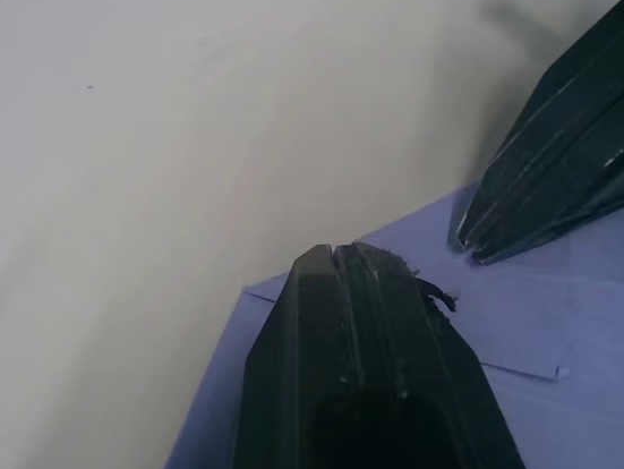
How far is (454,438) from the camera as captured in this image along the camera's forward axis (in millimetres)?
55

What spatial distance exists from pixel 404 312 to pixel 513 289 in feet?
0.125

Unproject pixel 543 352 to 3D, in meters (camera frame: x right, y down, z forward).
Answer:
(0.044, 0.023, 0.086)

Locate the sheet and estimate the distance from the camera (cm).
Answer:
(589, 323), 8.7 cm

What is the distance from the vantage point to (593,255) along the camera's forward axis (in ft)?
0.305

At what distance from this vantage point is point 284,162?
4.67 inches

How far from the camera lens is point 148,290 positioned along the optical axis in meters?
0.100

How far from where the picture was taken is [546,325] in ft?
0.290

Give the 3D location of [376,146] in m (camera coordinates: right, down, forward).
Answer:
(0.017, -0.024, 0.120)

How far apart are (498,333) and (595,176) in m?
0.034

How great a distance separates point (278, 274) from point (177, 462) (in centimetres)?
4.1

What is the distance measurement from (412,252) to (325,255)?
1.11 inches

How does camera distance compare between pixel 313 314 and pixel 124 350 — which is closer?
pixel 313 314

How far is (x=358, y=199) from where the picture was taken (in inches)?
4.41

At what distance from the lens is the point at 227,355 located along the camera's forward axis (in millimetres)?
85

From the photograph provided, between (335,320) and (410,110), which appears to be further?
(410,110)

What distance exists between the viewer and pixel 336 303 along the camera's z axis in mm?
66
